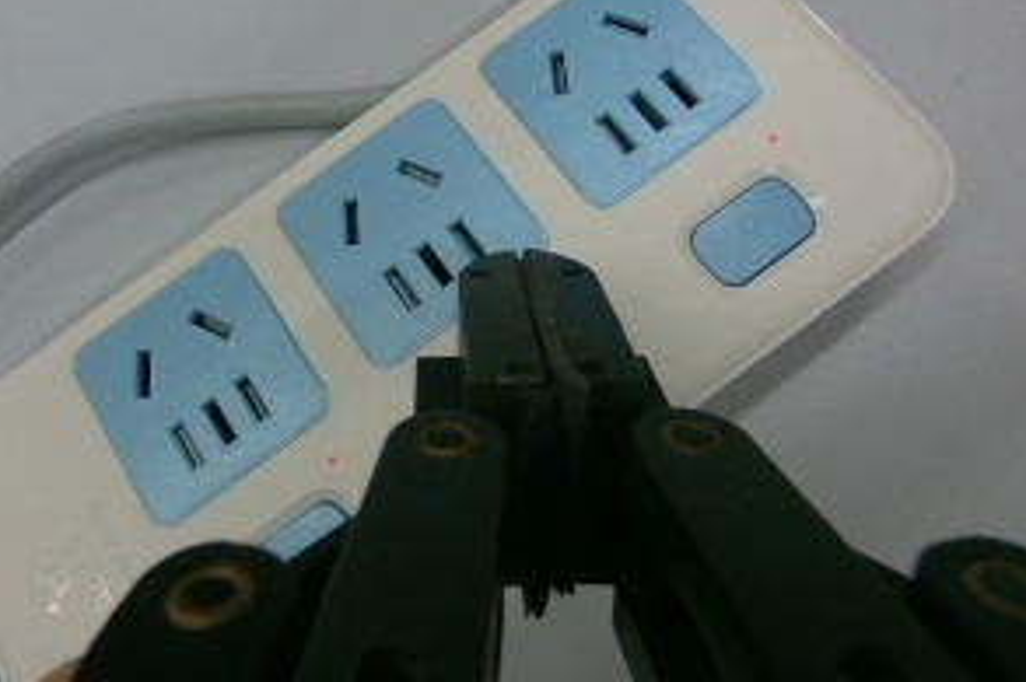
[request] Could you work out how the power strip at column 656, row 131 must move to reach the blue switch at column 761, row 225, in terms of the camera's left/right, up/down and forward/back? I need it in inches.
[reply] 0.6 in right; 0.6 in down; 0.2 in back.
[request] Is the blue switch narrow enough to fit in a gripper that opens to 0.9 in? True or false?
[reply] True.
